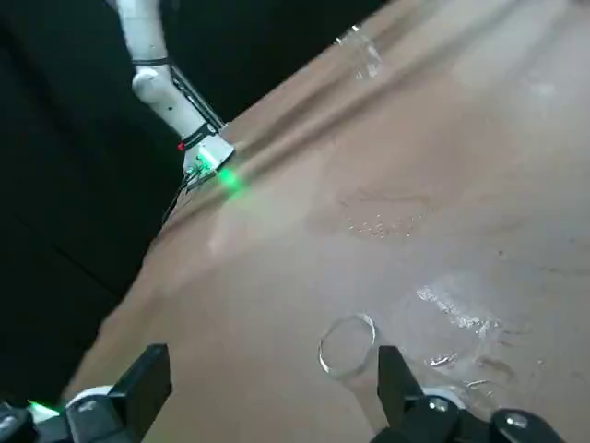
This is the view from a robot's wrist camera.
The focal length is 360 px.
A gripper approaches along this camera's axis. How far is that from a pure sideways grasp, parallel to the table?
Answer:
26°
